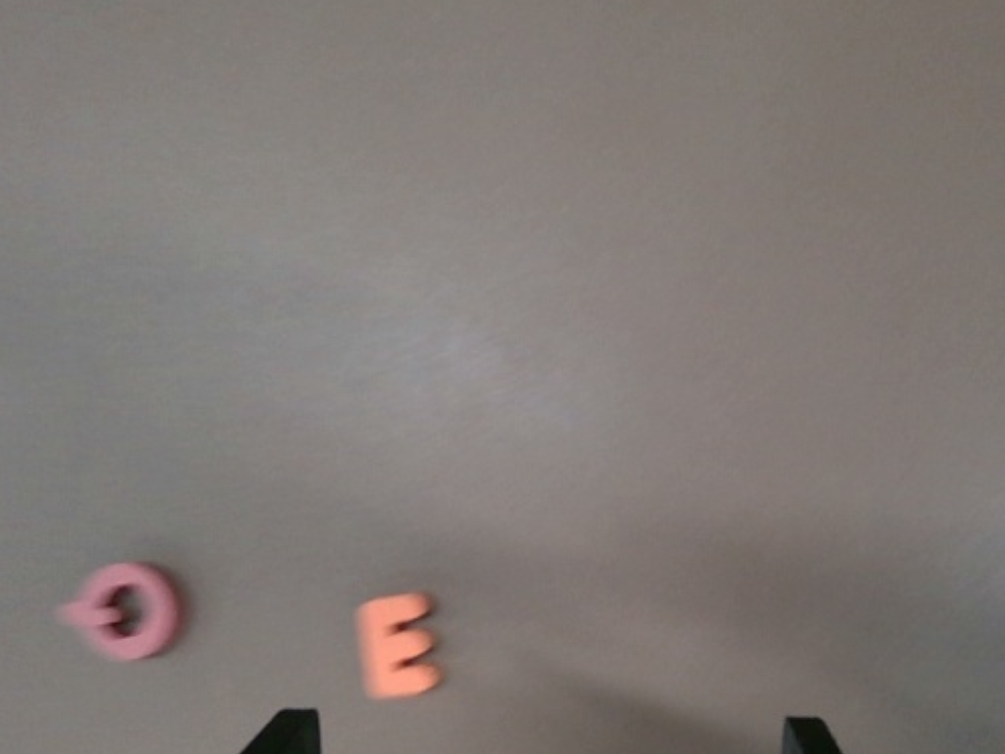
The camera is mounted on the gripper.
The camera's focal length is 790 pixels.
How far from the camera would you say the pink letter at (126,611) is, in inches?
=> 10.6 inches
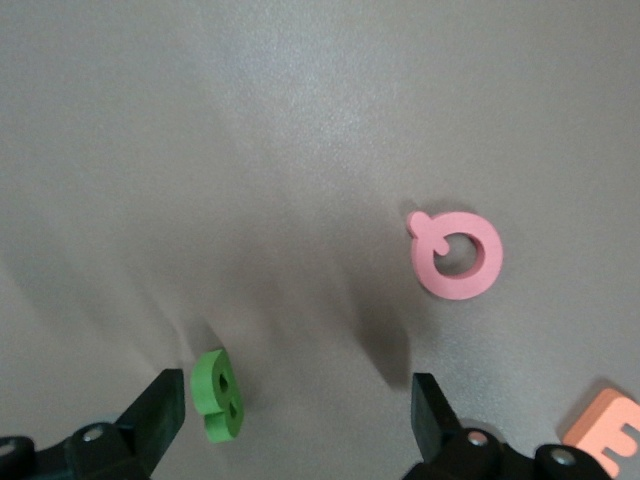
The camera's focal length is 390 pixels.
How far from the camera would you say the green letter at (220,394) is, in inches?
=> 5.7 inches
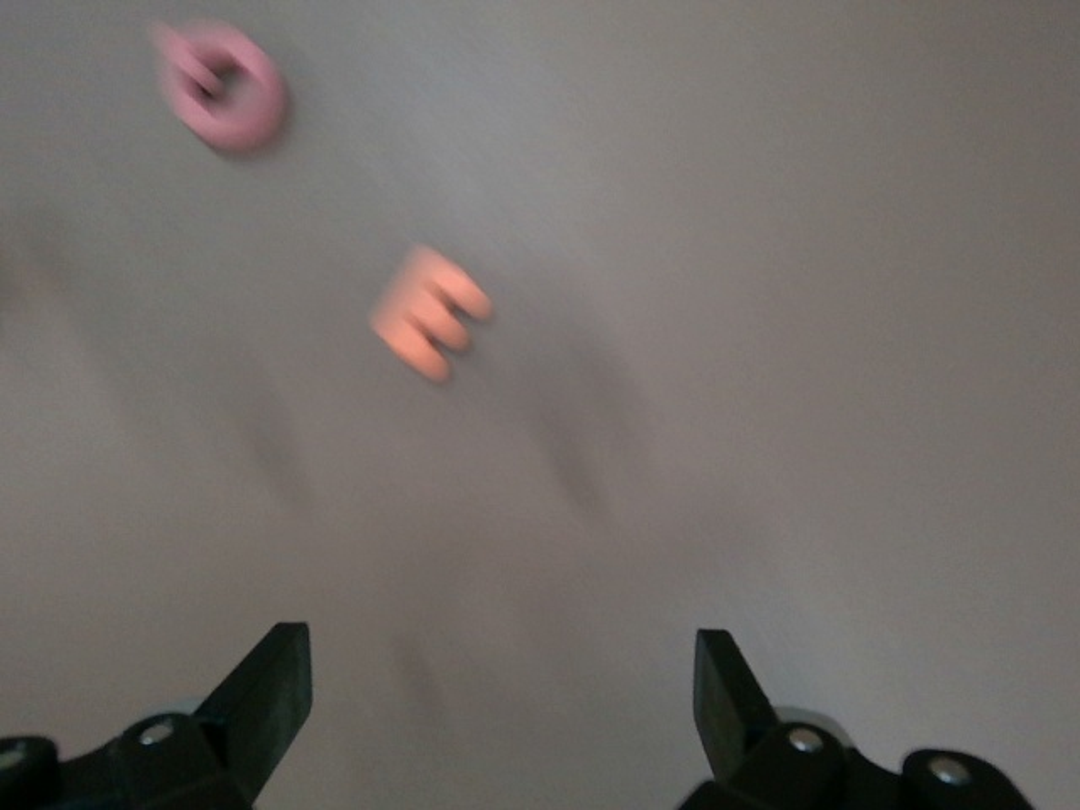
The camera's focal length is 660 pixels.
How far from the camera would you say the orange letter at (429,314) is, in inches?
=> 8.2 inches
